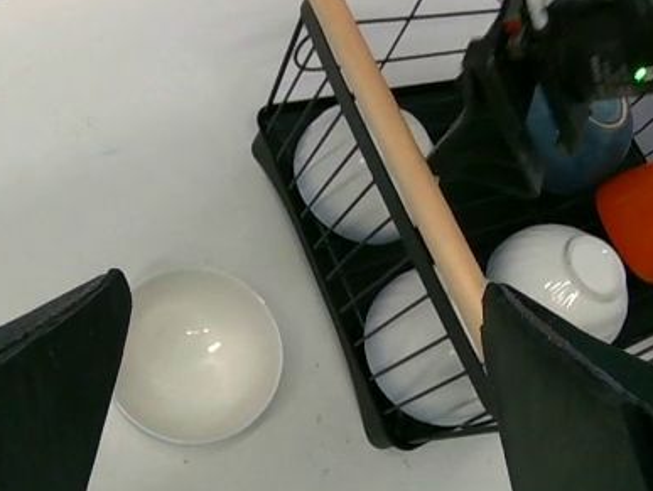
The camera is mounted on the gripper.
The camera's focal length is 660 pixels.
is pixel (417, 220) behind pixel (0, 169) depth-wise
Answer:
No
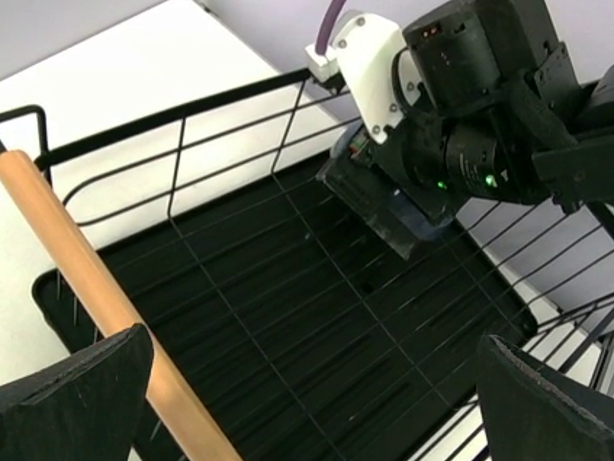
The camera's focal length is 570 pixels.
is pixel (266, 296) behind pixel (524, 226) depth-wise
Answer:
No
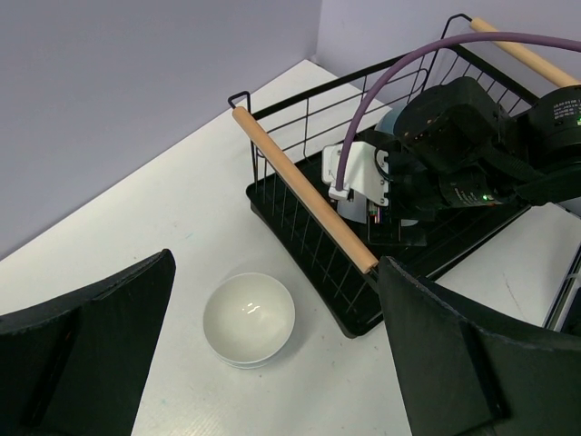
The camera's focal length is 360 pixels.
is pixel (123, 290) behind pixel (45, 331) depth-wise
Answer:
Yes
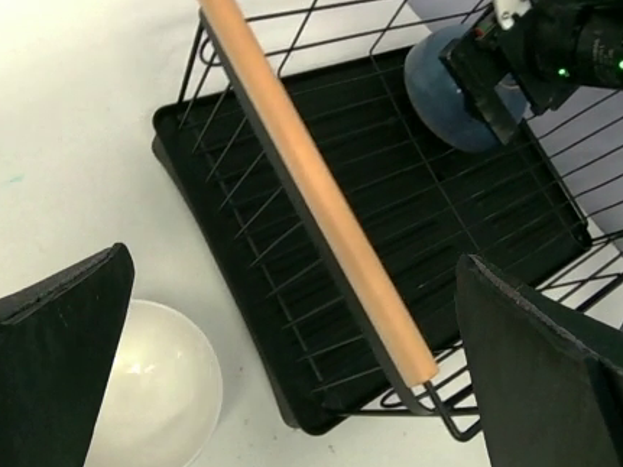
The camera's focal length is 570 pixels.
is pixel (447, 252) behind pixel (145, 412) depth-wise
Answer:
Yes
